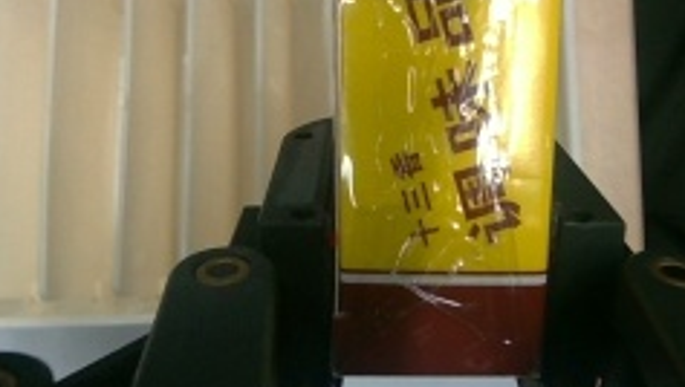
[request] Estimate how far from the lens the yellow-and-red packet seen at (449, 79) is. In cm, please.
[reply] 7.2
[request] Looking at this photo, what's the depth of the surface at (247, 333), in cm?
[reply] 6.4
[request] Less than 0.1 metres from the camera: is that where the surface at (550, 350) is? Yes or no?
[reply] Yes.
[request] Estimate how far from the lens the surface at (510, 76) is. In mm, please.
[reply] 72
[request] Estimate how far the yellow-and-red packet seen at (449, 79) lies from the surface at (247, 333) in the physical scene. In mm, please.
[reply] 36
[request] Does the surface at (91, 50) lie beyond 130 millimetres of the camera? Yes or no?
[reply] Yes.
